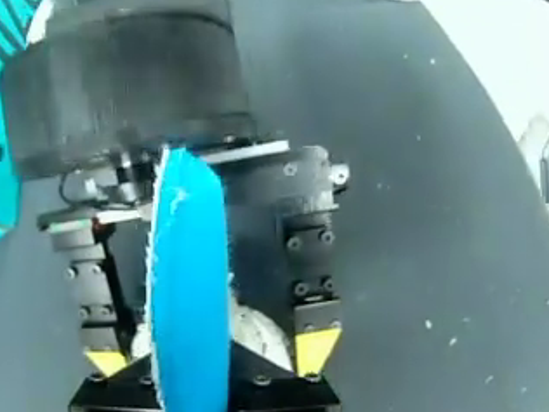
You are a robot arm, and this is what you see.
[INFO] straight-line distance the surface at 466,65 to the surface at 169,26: 246 millimeters
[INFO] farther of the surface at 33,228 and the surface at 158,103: The surface at 33,228
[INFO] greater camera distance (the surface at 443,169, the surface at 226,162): The surface at 443,169
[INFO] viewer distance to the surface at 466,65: 242 millimeters
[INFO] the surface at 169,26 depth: 82 millimeters
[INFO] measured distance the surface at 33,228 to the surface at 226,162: 185 millimeters
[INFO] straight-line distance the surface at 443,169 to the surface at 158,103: 187 millimeters
